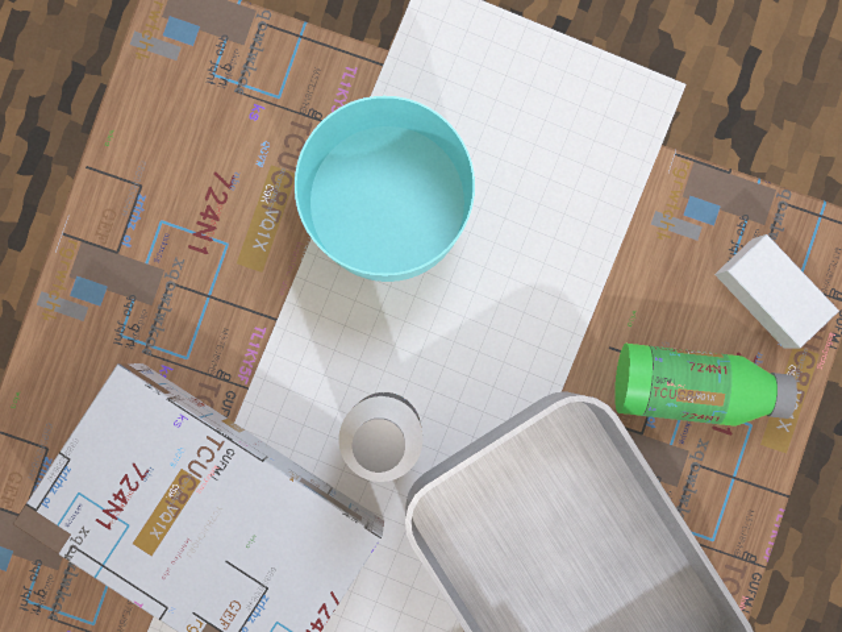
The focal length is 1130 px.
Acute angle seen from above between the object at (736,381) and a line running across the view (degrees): 6
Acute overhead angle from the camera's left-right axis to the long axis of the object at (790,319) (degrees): 47
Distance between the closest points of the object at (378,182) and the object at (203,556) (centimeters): 13.0
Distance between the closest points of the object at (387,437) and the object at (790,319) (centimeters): 23.1
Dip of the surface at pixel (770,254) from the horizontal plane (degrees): 0
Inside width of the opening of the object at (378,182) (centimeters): 11.1
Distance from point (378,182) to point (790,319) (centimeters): 29.6
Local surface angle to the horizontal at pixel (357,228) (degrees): 0
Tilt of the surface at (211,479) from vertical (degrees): 90
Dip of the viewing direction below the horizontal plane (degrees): 88
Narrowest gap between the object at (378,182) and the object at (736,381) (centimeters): 13.5
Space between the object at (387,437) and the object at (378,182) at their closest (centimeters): 7.5
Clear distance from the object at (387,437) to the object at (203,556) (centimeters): 2.8
